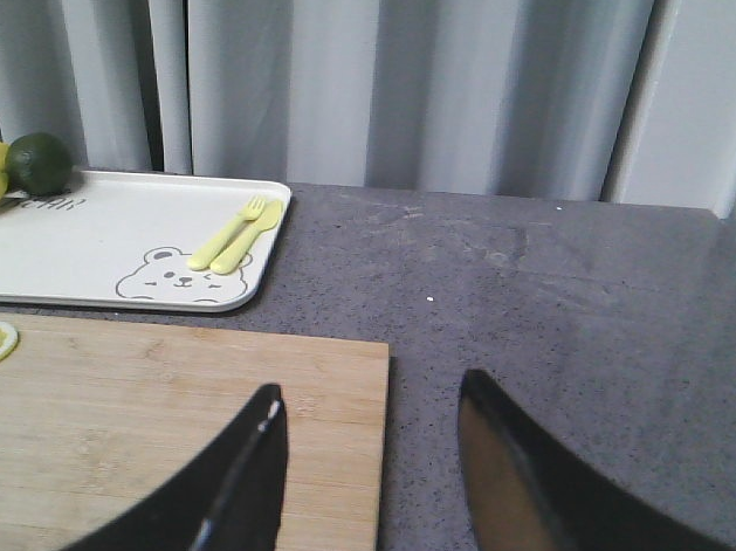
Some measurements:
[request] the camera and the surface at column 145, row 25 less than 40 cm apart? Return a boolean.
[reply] false
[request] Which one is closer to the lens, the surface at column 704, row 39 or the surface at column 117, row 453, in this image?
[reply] the surface at column 117, row 453
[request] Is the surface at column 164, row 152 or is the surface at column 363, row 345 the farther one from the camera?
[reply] the surface at column 164, row 152
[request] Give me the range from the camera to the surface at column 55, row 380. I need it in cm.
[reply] 39.3 cm
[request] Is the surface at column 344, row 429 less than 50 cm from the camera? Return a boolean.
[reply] true
